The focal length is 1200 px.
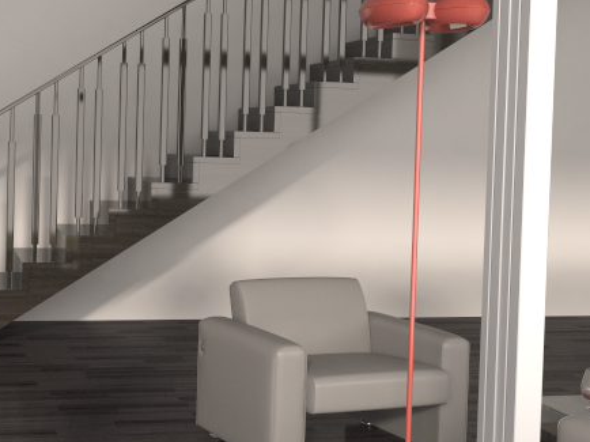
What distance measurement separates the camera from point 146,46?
879 cm

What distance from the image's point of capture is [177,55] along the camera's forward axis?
29.1ft

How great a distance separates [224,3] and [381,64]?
3.83ft

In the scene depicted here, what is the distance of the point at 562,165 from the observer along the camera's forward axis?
9835 mm

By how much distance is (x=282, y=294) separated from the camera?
18.3 feet

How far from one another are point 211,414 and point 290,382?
68 cm

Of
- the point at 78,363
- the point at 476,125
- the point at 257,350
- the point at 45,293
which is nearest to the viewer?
the point at 257,350

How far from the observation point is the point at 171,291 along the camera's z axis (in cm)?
898

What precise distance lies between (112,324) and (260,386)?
390cm

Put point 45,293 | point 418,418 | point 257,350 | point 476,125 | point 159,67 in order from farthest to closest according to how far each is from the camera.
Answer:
point 476,125
point 159,67
point 45,293
point 418,418
point 257,350

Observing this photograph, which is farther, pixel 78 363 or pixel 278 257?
pixel 278 257

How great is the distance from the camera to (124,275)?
8863 mm

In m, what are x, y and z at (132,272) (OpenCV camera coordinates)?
(-1.20, 0.38, 8.88)

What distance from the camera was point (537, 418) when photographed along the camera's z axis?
2.32 metres

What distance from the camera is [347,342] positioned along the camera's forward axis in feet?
18.6

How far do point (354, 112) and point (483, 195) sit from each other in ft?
4.17

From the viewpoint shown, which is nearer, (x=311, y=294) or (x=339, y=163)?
(x=311, y=294)

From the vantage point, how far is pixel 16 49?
28.0 ft

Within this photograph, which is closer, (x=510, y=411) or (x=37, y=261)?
(x=510, y=411)

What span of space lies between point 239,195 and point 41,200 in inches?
58.4

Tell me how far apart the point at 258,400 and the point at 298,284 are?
0.83 meters

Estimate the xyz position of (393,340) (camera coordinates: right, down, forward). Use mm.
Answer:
(448, 546, 5553)

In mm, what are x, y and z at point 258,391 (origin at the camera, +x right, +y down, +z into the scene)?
(-149, 696, 4957)
